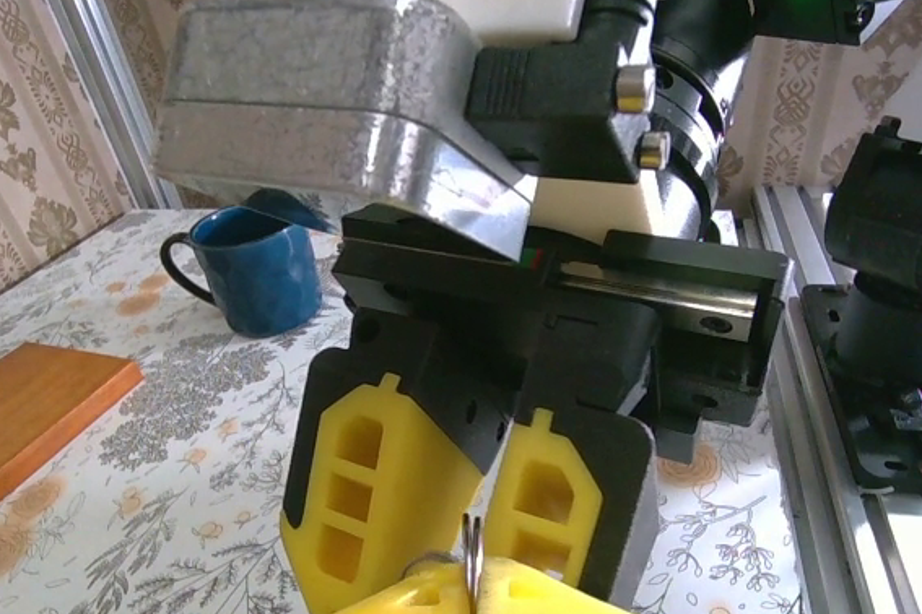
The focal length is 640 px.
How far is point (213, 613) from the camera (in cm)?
31.4
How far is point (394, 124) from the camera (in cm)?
7.6
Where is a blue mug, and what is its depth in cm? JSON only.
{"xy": [257, 263], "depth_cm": 46.9}
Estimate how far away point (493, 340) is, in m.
0.142
